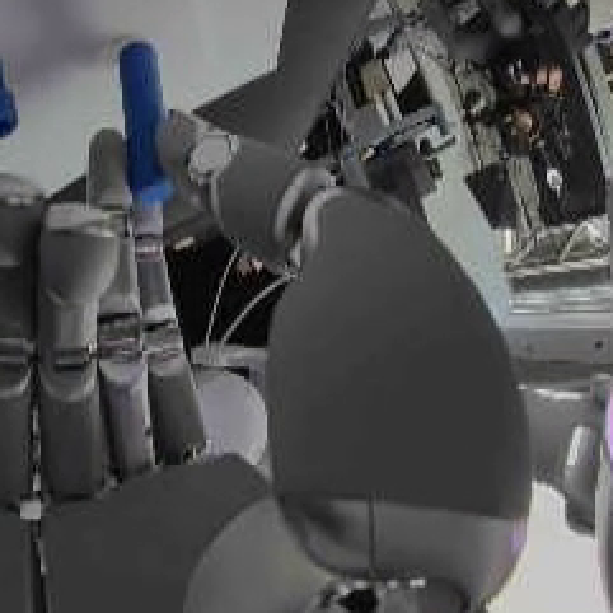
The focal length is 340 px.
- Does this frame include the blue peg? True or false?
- True.
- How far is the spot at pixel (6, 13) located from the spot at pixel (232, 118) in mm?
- 217 mm.
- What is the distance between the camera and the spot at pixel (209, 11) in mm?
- 123 mm.
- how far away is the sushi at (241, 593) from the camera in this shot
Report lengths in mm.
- Sushi not visible.
